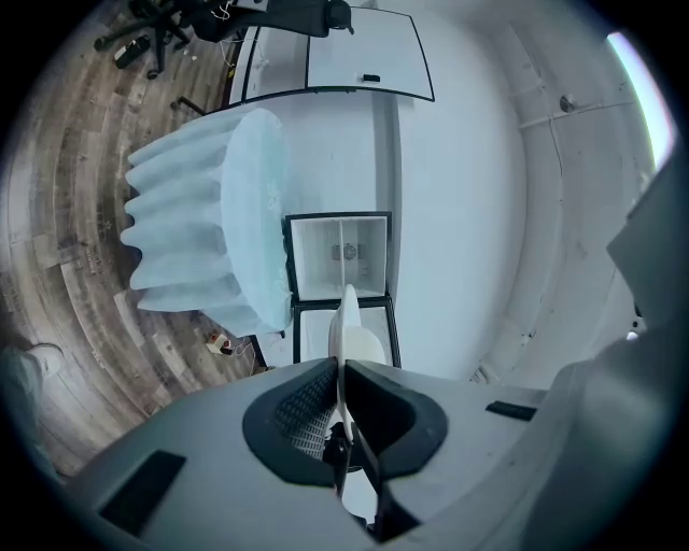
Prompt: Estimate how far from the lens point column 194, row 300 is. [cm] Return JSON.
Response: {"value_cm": 35.3}

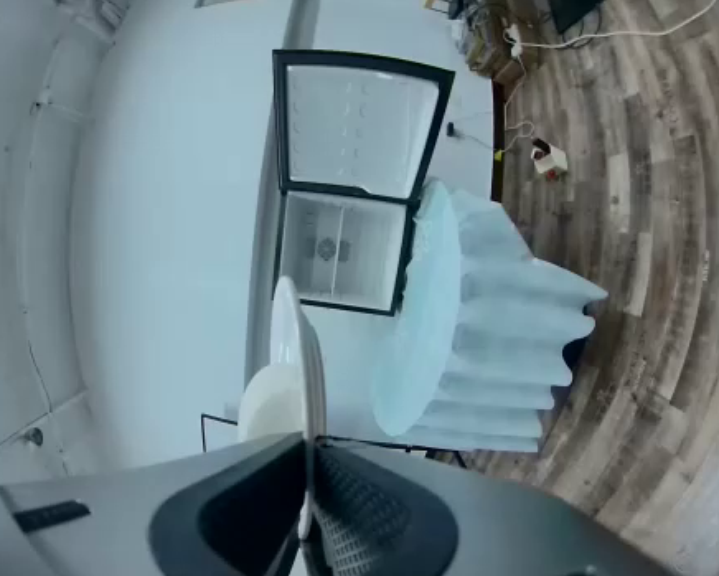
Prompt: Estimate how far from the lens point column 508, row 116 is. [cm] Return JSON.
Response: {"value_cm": 138.1}

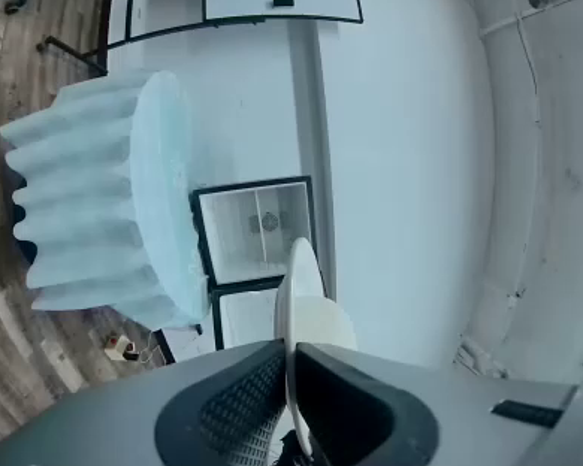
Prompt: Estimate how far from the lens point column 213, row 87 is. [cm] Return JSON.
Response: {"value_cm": 116.9}

